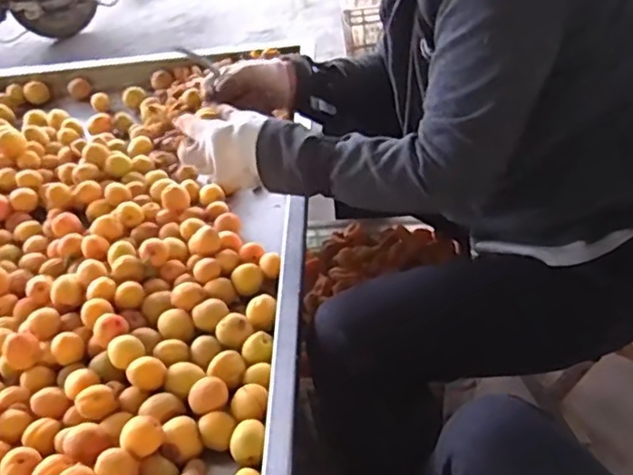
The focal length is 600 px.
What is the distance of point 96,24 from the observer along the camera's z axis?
2.699 m

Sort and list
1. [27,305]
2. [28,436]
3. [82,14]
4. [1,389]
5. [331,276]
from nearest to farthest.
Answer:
[28,436]
[1,389]
[27,305]
[331,276]
[82,14]

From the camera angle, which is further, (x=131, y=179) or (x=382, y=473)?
(x=131, y=179)

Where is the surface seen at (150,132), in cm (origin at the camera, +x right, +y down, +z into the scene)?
(-28.9, -17.9, 110.3)

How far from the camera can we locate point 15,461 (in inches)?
22.29

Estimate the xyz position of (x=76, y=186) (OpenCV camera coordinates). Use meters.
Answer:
(-0.361, -0.072, 0.943)

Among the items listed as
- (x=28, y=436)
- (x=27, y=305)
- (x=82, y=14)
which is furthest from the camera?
(x=82, y=14)

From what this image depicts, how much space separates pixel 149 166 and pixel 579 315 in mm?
707

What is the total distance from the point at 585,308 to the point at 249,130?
1.474 feet

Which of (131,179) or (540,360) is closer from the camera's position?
(540,360)

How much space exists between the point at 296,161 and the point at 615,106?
34.8 centimetres

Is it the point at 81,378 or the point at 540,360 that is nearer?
the point at 81,378

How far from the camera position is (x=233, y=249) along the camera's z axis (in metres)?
0.816

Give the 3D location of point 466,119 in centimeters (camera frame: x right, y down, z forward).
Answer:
(15.2, -11.6, 61.2)

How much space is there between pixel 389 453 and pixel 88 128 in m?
0.803

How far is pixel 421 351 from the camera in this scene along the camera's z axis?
756 mm

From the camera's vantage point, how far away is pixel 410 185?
0.647 meters

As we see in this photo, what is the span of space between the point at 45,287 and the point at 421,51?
0.543 meters

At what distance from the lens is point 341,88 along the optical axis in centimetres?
94.5

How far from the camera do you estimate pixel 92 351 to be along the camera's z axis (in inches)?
27.67

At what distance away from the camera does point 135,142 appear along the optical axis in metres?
1.067

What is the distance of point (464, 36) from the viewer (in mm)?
609

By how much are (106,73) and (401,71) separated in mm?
787
